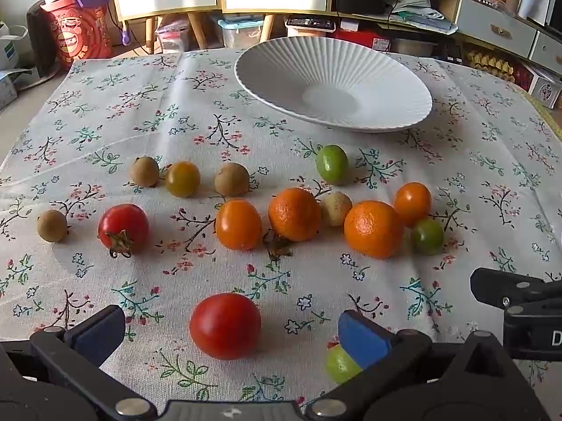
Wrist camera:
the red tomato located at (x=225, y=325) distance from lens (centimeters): 17
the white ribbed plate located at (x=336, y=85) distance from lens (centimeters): 34
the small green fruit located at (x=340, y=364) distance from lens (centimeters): 16
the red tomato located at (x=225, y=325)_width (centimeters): 4
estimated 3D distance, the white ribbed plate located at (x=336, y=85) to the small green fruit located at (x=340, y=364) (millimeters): 309
